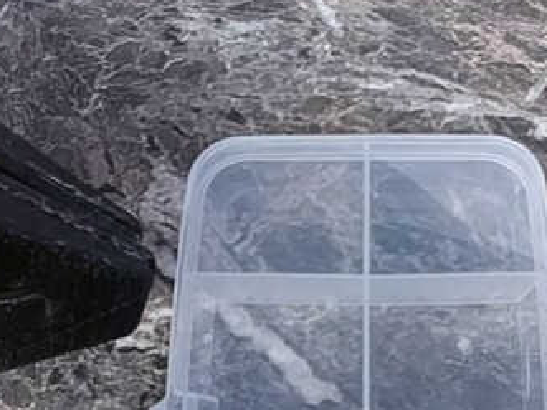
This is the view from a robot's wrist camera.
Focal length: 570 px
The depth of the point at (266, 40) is 13.9 cm.
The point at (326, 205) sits 11.7 cm from the camera.
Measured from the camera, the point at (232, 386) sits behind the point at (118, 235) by 2.4 cm.
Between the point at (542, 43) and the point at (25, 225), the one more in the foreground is the point at (25, 225).
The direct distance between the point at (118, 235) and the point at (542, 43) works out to 11.0 cm.
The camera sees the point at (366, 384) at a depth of 10.4 cm.
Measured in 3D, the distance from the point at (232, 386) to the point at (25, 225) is 5.6 cm.
